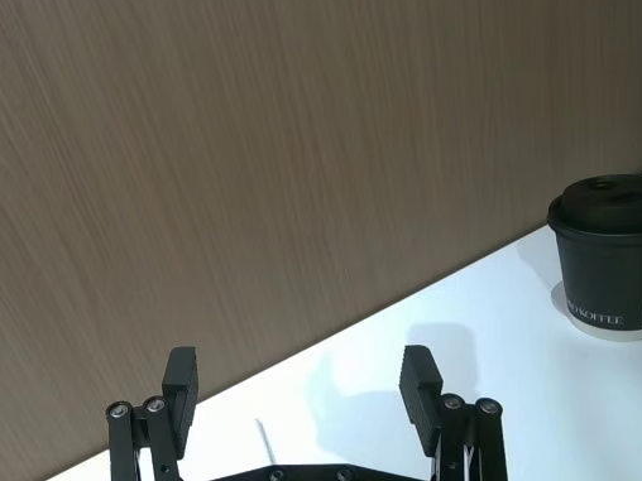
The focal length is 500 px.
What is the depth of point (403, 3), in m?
0.407
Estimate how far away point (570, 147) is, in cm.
54.5
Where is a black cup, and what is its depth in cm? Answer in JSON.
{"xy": [618, 226], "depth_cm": 32.2}
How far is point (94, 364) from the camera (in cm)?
38.3
